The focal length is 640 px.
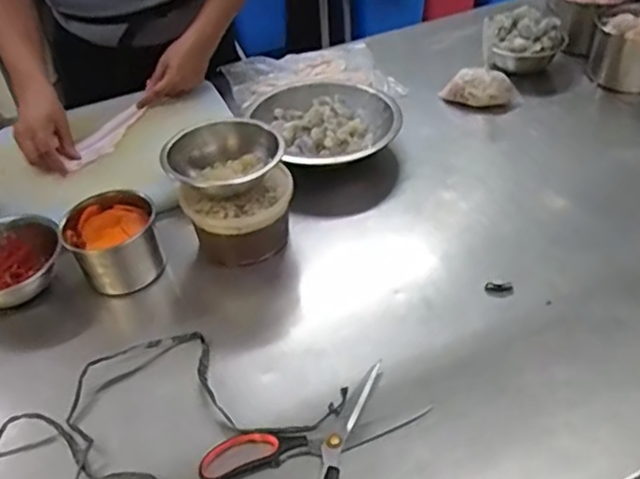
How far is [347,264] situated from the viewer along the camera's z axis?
845 millimetres

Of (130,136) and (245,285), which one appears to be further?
(130,136)

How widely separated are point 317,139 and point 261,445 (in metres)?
0.55

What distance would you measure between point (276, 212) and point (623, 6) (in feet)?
2.81

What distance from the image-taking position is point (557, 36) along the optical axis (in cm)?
120.5

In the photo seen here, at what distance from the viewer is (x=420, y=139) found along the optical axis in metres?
1.09

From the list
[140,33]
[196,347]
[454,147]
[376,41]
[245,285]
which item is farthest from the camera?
[376,41]

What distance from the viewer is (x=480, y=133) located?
44.07 inches

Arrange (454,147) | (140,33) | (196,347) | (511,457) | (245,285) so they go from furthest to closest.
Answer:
(140,33)
(454,147)
(245,285)
(196,347)
(511,457)

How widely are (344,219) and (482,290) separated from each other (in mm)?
224

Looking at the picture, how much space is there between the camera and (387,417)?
2.175ft

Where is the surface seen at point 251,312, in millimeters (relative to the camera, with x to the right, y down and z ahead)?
(-86, 93, 806)

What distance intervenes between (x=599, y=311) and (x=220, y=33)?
83.4 cm

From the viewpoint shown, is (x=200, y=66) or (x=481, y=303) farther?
(x=200, y=66)

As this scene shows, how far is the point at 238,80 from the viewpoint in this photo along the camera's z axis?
1.28 metres

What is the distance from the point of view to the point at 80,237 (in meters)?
0.82

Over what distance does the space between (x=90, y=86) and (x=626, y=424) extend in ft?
3.53

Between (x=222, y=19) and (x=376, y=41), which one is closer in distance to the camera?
(x=222, y=19)

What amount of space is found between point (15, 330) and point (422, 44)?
3.206 ft

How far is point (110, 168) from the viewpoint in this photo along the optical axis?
1.05m

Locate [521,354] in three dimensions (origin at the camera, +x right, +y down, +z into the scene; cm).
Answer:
(22.9, 13.1, 72.1)

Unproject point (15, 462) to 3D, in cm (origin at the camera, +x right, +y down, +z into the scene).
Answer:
(-31.8, 23.3, 66.5)

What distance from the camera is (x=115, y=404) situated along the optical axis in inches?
28.23
